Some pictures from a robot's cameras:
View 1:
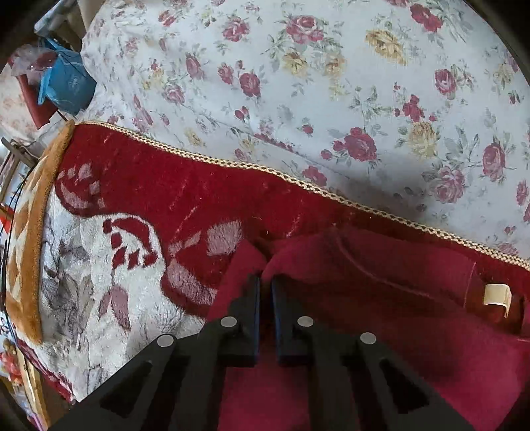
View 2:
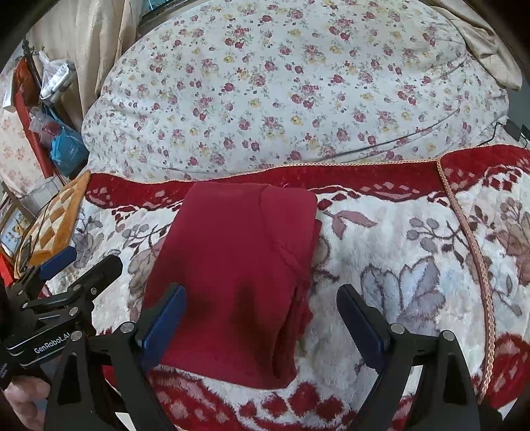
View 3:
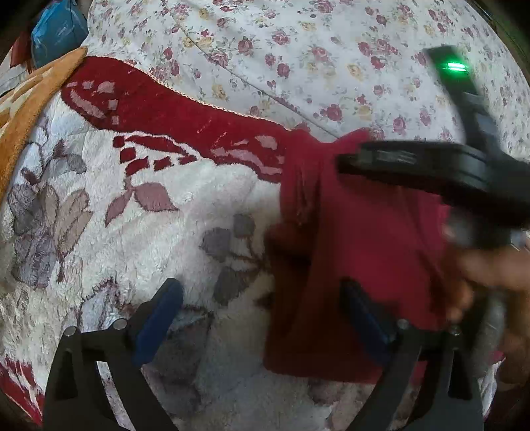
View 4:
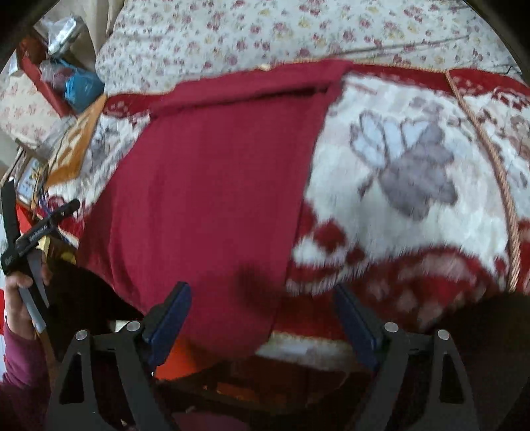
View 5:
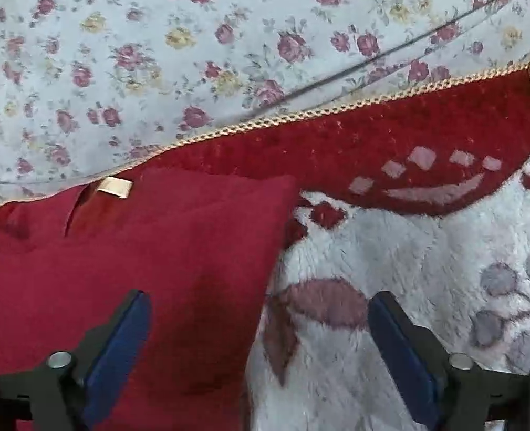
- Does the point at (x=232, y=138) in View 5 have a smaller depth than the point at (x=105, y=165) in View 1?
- no
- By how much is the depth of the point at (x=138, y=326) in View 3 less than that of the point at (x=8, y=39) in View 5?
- 21.1 centimetres
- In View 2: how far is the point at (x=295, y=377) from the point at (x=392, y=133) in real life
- 47.4 centimetres
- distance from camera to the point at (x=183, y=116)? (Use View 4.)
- 30.2 centimetres
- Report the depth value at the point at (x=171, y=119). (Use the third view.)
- 23.3 centimetres
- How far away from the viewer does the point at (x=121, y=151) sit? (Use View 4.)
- 35.9 centimetres
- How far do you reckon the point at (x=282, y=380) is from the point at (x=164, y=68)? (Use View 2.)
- 71.0 centimetres
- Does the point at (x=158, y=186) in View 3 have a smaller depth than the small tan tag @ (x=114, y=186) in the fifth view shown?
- yes
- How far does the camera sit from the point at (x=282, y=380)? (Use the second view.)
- 13.7 centimetres
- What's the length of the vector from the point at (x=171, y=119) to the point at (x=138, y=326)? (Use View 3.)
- 25.4 centimetres
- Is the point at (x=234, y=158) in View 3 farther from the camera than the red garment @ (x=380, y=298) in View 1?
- yes
